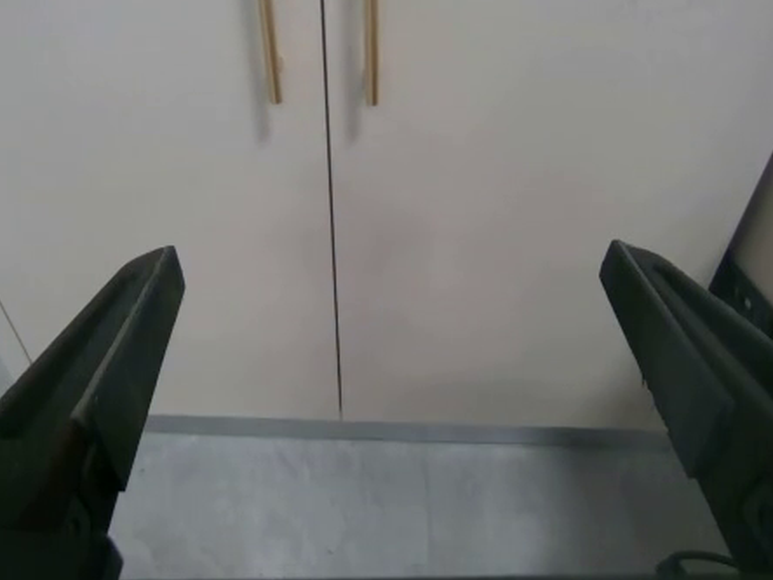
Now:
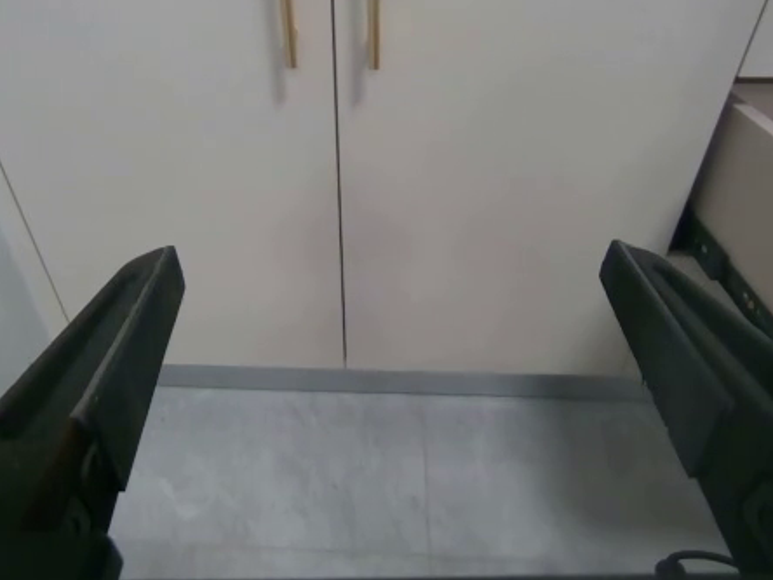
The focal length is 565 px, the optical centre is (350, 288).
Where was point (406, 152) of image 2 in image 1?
[409, 194]
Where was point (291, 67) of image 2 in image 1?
[275, 101]
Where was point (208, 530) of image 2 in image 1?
out of view
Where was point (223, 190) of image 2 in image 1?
[201, 234]
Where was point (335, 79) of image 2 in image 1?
[326, 113]
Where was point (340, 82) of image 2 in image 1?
[332, 117]
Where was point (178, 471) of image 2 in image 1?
[157, 531]
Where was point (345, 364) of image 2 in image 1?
[341, 416]
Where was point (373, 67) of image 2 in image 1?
[371, 101]
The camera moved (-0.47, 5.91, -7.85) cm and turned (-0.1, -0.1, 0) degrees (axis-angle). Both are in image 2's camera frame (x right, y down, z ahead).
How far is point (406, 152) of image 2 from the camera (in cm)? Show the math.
Same point in image 1: (409, 194)
Lens distortion: small
Corrected for the turn = (409, 194) rotated by (0.1, 0.1, 0) degrees = (410, 193)
Shift in y = 193 - 152 = 41 px
Pixels from centre = 193 - 288 = -95 px
Depth = (focal length * move down - pixels from centre * move ahead) / shift = (565 * 5.91 - (-95) * (-7.85)) / 41 = (3339.15 - 745.75) / 41 = 2593.4 / 41 = 63.3 cm
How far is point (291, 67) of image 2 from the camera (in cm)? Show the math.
Same point in image 1: (275, 101)
Lens distortion: small
Corrected for the turn = (275, 101) rotated by (0.1, 0.1, 0) degrees = (276, 100)
Shift in y = 100 - 67 = 33 px
Pixels from centre = 100 - 288 = -188 px
Depth = (focal length * move down - pixels from centre * move ahead) / shift = (565 * 5.91 - (-188) * (-7.85)) / 33 = (3339.15 - 1475.8) / 33 = 1863.35 / 33 = 56.5 cm
